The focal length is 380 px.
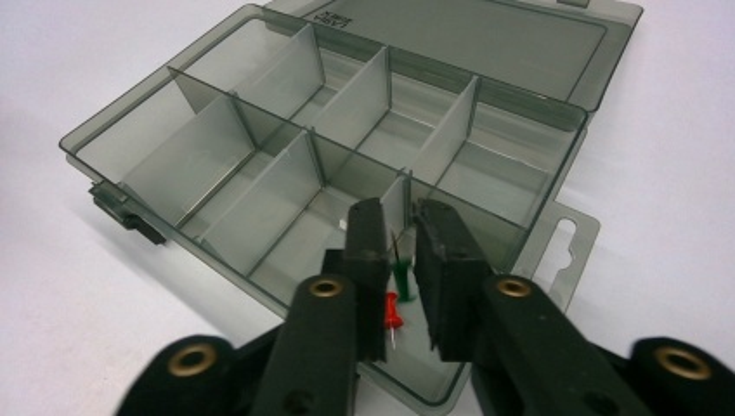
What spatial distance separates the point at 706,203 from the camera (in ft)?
0.562

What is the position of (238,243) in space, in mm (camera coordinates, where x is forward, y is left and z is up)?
(153, 52, -15)

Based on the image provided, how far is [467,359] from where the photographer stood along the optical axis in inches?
3.10

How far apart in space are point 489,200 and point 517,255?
0.063 m

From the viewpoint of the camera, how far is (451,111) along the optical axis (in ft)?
0.516

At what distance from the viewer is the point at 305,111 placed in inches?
8.91

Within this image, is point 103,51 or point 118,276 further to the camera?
point 103,51

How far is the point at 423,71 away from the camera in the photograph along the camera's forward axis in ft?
0.606

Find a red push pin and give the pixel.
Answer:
[392,312]

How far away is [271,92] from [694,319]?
21.4 cm

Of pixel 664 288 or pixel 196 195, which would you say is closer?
pixel 664 288

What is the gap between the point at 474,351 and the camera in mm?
76

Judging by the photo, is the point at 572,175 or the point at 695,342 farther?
the point at 572,175

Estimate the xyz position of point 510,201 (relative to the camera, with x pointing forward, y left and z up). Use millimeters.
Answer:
(180, -69, 3)

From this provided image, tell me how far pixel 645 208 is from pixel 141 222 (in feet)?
0.750

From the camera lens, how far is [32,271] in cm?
18.4

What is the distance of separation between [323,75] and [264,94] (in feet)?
0.154

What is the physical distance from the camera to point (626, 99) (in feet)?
0.690

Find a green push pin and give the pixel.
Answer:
(401,278)
